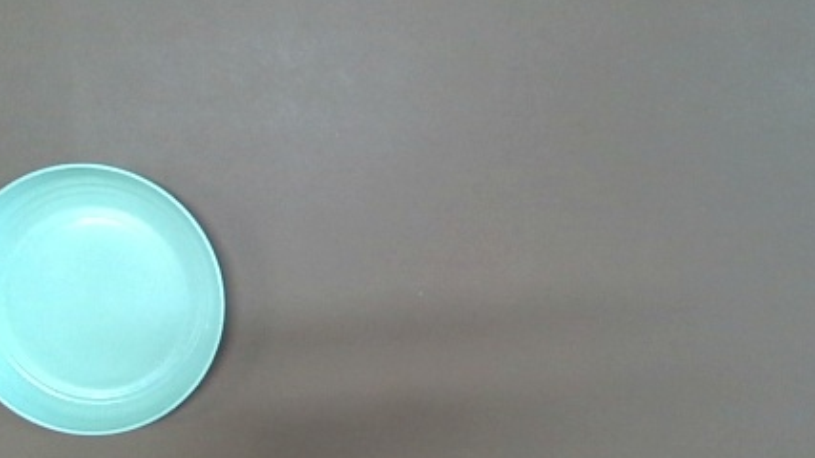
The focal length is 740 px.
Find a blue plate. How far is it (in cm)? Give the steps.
Pixel: (86, 289)
Endpoints: (86, 165), (86, 434)
Apparent size = 434 − 165 = 269 px
Actual size ≈ 19.7 cm
Depth = focal length × actual size / apparent size = 740 × 19.7 / 269 = 54.2 cm
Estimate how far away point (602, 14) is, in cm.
52.4
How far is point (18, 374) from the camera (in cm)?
55.0
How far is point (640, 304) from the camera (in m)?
0.553
